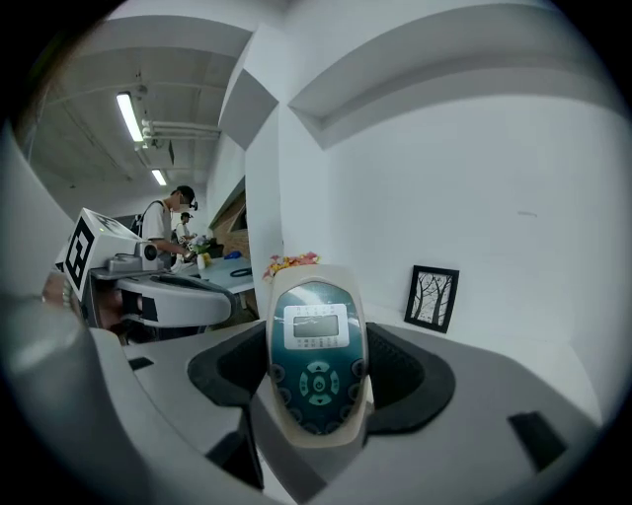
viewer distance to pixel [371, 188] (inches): 16.4
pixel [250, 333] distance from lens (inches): 3.2
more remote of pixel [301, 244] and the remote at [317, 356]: pixel [301, 244]
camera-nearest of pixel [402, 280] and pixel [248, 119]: pixel [402, 280]
